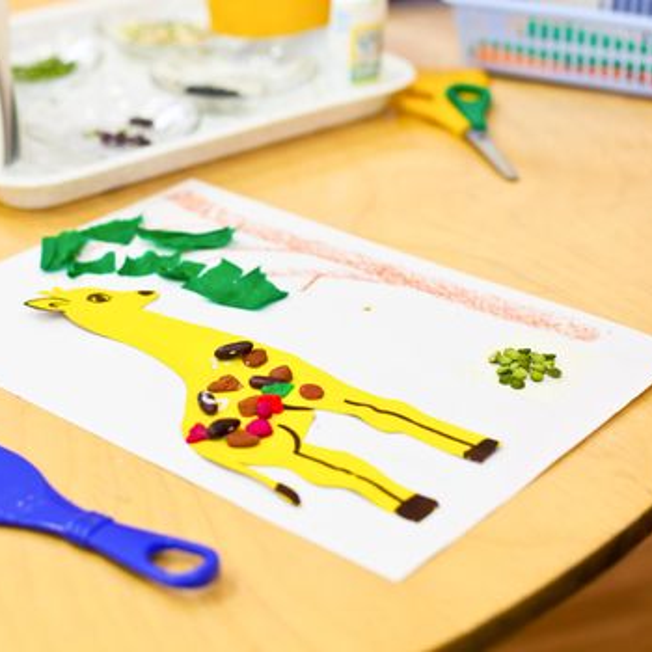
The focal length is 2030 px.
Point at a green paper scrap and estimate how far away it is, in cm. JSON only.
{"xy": [235, 287], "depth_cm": 95.9}
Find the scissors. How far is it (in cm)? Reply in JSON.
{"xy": [457, 110], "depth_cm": 115.3}
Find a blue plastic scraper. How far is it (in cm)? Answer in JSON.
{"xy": [41, 507], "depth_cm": 81.3}
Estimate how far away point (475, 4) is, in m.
1.187
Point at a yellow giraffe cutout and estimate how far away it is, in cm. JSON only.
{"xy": [265, 399], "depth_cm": 87.0}
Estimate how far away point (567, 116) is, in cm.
116.3
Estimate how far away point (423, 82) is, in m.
1.190
